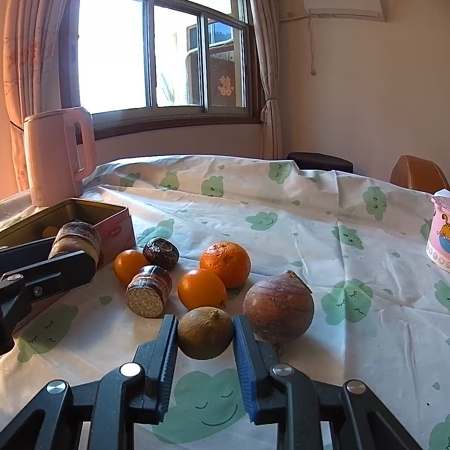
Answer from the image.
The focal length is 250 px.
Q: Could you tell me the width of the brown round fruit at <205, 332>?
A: 25 millimetres
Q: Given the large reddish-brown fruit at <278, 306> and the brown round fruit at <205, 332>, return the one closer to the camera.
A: The brown round fruit is nearer.
